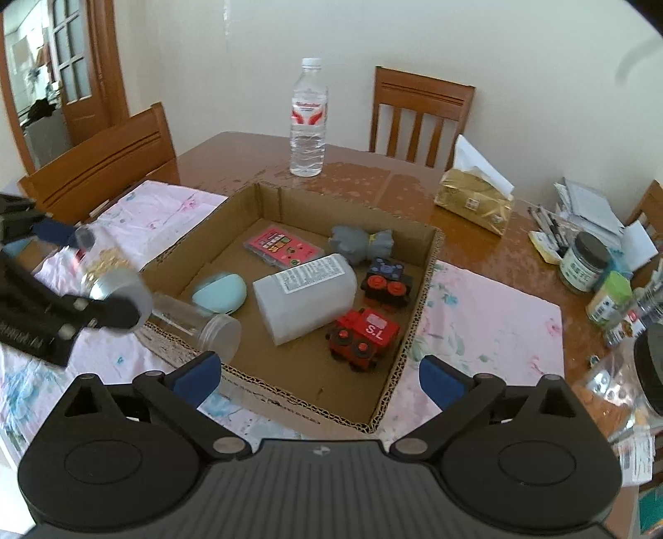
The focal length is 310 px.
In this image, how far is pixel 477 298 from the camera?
0.351m

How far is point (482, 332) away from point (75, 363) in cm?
47.4

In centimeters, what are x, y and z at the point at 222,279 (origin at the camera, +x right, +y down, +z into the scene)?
(-10.2, -0.5, 30.7)

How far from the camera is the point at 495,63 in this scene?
2.551ft

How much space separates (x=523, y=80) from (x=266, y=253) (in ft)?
3.814

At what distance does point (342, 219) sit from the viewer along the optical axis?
376mm

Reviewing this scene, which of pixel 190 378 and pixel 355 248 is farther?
pixel 355 248

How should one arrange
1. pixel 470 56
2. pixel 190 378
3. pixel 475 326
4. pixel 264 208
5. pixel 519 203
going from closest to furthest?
1. pixel 190 378
2. pixel 475 326
3. pixel 264 208
4. pixel 519 203
5. pixel 470 56

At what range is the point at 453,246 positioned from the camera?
42.3 centimetres

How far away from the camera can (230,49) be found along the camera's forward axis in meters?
1.098

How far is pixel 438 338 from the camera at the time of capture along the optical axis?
0.312 m

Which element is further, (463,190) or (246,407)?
(463,190)

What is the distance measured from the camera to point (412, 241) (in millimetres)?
352

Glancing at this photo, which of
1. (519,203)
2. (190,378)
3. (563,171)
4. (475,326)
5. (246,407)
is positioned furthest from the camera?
(563,171)

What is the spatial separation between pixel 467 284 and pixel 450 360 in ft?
0.398

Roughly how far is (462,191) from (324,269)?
32.2 centimetres

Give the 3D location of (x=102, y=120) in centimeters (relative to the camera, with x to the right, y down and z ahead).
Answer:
(-146.8, -110.0, 146.4)

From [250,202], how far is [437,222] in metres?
0.287

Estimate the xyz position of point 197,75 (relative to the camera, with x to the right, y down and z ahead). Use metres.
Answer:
(-0.650, -1.095, 1.249)

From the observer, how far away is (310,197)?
1.229ft

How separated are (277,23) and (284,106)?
1.356ft

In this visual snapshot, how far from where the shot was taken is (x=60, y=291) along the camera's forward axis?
1.085ft

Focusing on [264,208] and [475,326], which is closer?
[475,326]
